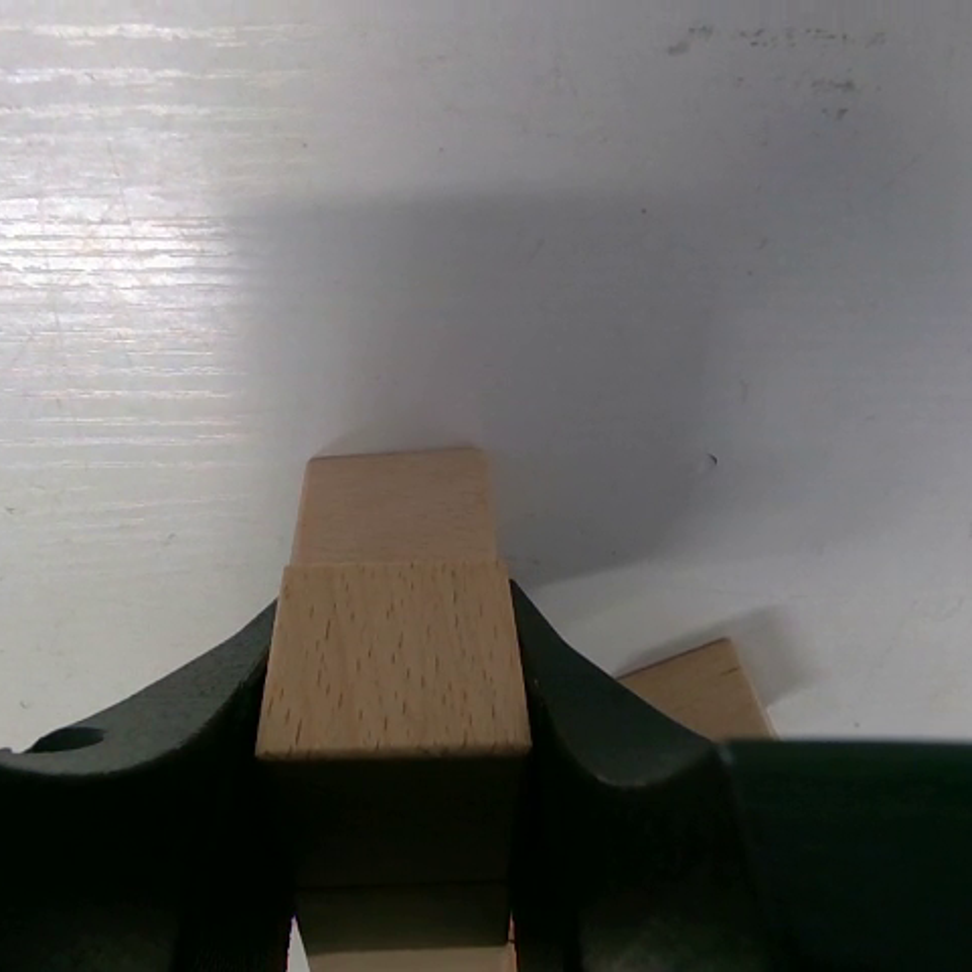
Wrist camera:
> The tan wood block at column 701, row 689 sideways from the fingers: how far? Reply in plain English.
5.9 cm to the right or so.
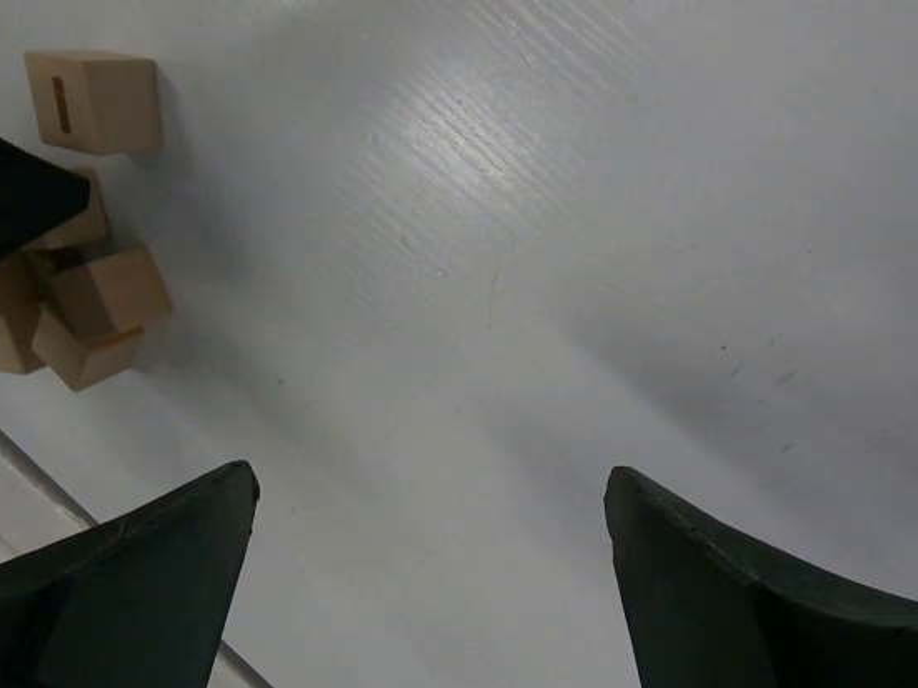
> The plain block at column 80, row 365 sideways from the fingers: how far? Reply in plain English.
15.8 cm to the left or so.
